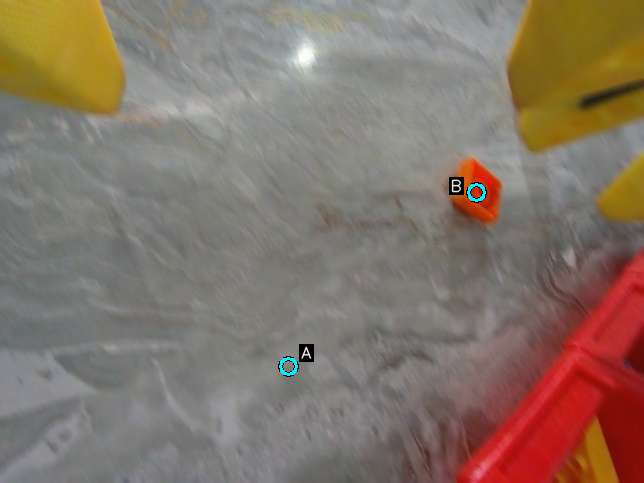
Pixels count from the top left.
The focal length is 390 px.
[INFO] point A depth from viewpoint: 168 millimetres
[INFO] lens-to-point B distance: 247 millimetres
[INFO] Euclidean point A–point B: 161 millimetres
